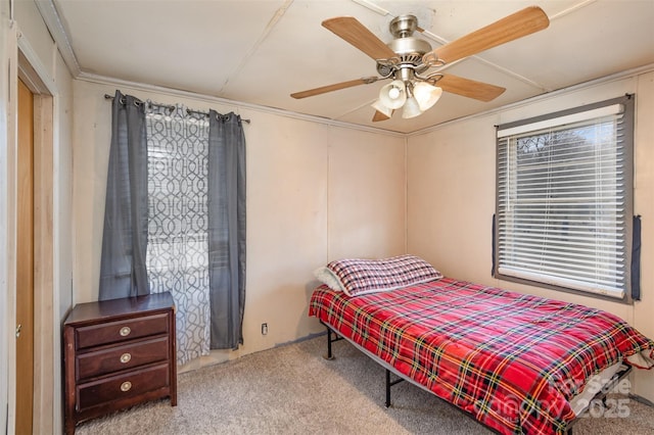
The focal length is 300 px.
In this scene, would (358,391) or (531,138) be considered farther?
(531,138)

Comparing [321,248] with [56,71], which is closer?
[56,71]

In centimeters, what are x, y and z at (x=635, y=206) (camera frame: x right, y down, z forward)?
(223, -8, 217)

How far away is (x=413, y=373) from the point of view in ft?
6.03

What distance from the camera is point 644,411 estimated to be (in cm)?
207

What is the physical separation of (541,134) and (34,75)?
11.7 ft

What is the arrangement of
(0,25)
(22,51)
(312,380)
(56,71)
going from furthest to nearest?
(312,380) → (56,71) → (22,51) → (0,25)

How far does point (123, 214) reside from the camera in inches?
91.1

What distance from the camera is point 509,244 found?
292cm

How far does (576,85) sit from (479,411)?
2538 millimetres

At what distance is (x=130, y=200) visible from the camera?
7.60 feet

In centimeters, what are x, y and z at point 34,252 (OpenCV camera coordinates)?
(-160, 19, 164)

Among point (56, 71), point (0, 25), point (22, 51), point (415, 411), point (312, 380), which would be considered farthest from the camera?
point (312, 380)

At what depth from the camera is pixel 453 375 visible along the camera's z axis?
1.63 meters

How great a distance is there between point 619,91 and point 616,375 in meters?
1.99

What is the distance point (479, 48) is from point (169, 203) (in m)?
2.37

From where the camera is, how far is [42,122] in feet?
5.49

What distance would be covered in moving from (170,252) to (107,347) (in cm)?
78

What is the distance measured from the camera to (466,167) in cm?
326

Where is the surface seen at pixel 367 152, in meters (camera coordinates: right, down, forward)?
(0.49, -0.79, 3.67)

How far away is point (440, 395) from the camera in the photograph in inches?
65.3

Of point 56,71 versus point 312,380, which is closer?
point 56,71

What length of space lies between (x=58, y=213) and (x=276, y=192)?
1680mm
